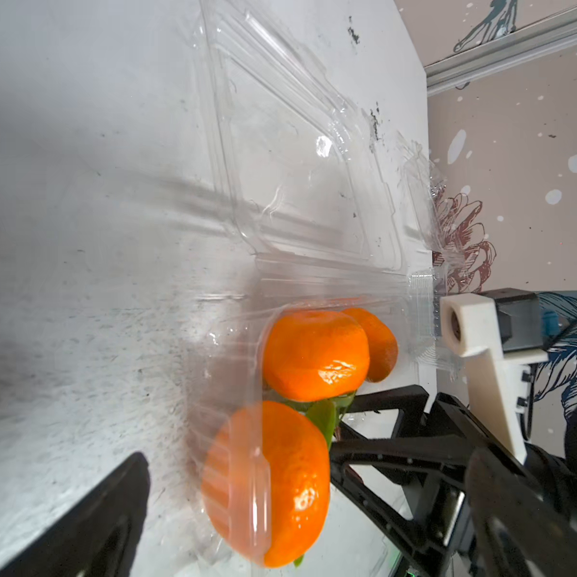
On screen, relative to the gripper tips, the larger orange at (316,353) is higher.
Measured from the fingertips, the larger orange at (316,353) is 74 mm away.
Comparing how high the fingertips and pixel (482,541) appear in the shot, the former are higher.
